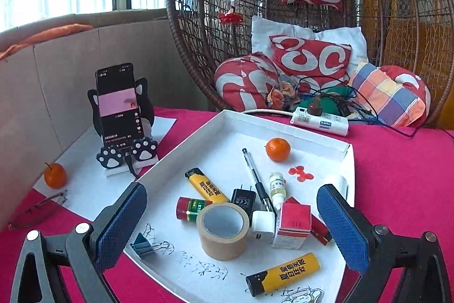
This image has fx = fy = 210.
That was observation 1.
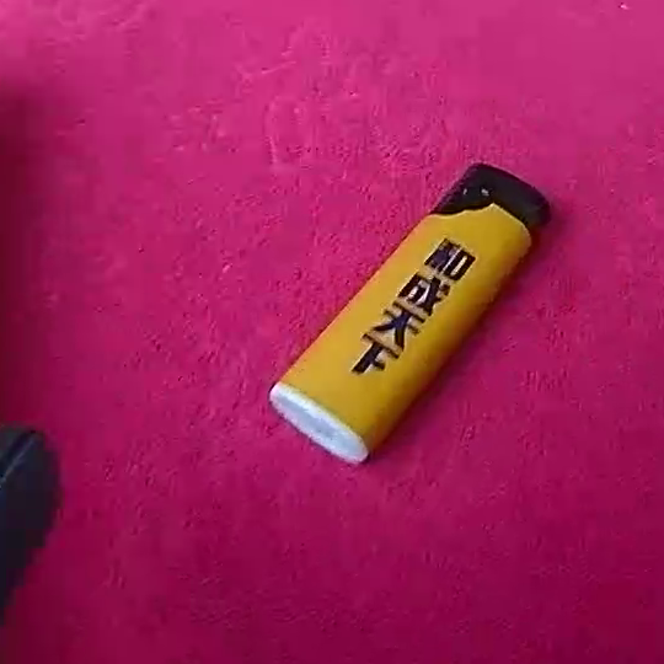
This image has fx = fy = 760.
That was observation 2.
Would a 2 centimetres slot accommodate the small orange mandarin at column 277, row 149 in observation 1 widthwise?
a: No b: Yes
a

